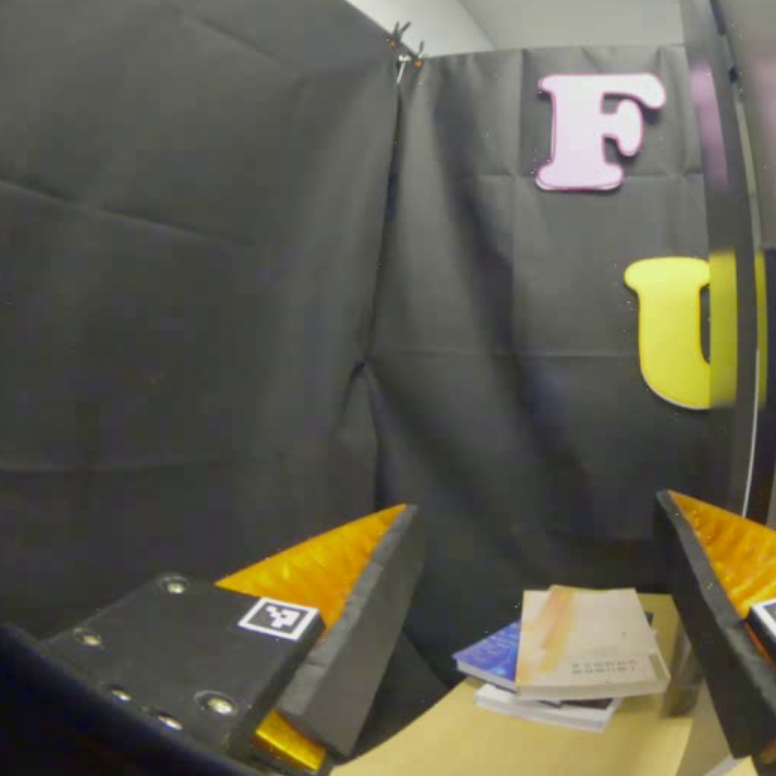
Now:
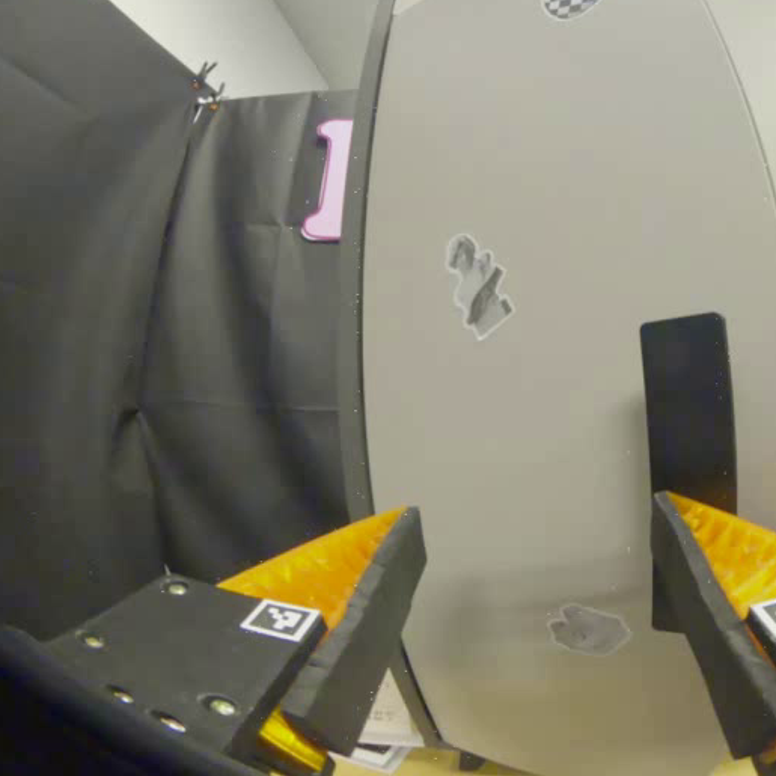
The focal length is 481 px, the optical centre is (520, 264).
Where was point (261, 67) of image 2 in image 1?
[441, 29]
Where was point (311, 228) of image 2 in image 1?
[546, 178]
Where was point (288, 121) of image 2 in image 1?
[504, 76]
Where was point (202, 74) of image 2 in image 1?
[397, 34]
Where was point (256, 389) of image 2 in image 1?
[498, 337]
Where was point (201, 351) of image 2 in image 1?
[436, 301]
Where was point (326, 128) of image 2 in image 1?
[547, 83]
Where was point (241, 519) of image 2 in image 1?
[468, 466]
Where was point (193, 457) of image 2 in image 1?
[422, 405]
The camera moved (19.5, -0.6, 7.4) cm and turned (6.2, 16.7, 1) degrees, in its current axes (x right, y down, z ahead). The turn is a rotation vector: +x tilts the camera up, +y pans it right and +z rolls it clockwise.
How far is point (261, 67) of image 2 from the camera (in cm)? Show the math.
Same point in image 1: (441, 29)
Lens distortion: too large to triangulate
Depth ≈ 191.4 cm
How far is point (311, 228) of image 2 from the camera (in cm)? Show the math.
Same point in image 1: (546, 178)
Lens distortion: too large to triangulate
Depth ≈ 95.0 cm
